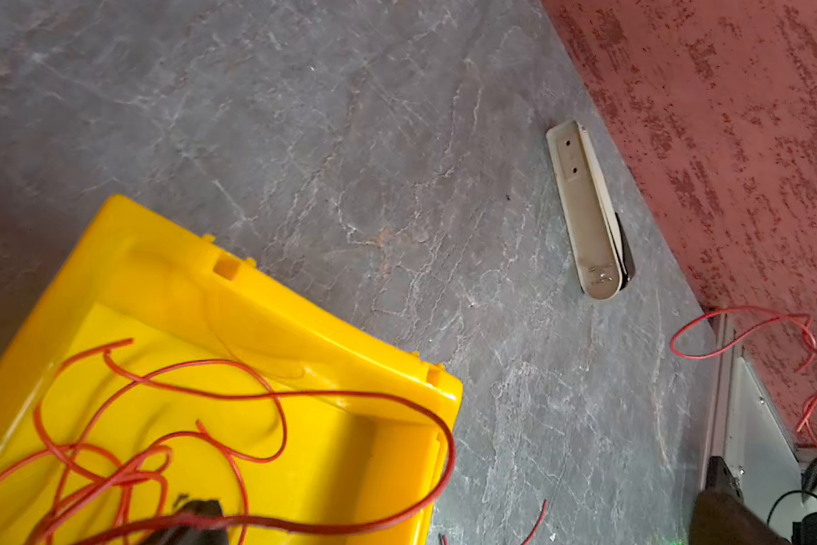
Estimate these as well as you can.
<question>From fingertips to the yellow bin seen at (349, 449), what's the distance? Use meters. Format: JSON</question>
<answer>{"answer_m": 0.167}</answer>
